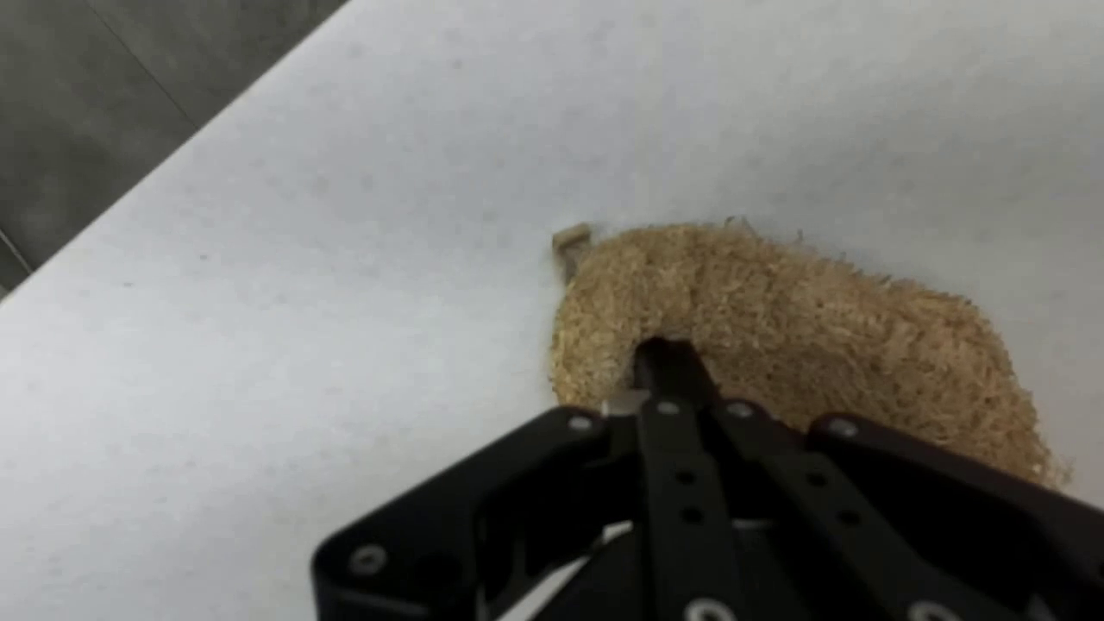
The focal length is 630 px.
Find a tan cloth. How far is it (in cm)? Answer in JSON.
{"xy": [829, 319], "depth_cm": 15.5}
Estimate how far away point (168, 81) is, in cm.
100.3
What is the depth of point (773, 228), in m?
0.167
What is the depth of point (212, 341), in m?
0.184
